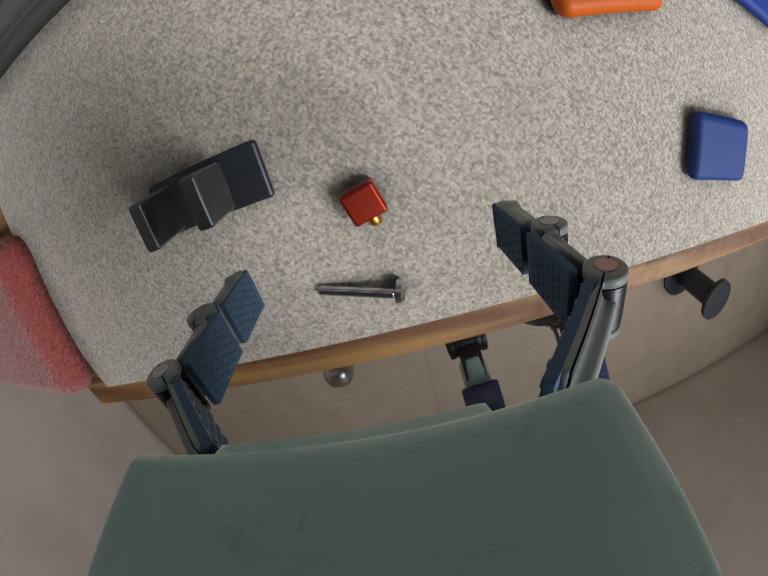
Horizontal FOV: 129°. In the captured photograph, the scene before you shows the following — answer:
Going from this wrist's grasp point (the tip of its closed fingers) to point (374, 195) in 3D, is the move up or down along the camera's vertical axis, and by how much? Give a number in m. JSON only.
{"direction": "up", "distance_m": 0.056}

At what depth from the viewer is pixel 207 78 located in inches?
8.40

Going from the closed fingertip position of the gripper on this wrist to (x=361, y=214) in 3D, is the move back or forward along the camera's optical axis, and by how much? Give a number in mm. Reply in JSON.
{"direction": "forward", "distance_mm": 90}

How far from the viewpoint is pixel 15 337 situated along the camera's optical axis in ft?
0.896

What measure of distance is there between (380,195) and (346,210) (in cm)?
2.9

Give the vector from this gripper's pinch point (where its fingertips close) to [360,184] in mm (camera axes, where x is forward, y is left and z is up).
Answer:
(84, 11, 65)

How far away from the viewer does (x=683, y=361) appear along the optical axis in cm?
155.5

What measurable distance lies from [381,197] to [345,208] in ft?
0.095

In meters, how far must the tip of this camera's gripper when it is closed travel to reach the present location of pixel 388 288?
0.151

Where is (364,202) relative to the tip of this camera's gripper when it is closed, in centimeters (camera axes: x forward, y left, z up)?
(8.5, 0.8, 5.1)

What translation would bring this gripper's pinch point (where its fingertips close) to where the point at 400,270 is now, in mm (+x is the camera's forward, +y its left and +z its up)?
(141, -22, 2)

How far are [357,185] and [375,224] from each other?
0.114 ft

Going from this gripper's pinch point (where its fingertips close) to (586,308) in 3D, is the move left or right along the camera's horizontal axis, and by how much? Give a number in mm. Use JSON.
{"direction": "right", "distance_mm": 61}

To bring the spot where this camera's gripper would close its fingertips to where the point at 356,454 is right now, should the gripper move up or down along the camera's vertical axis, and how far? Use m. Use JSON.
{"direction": "down", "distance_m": 0.038}

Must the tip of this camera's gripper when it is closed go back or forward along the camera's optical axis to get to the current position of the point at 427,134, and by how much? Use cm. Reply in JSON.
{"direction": "forward", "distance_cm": 8.0}

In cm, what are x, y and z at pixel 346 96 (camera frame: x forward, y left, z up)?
(23.2, 2.9, 14.6)

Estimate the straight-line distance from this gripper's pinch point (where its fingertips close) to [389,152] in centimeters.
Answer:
12.8

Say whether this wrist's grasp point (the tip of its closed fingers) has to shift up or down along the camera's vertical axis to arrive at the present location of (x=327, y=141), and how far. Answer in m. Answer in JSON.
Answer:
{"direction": "up", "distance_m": 0.101}

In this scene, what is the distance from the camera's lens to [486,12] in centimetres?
19.7

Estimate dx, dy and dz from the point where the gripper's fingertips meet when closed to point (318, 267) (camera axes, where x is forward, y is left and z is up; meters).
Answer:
(0.136, 0.053, 0.004)
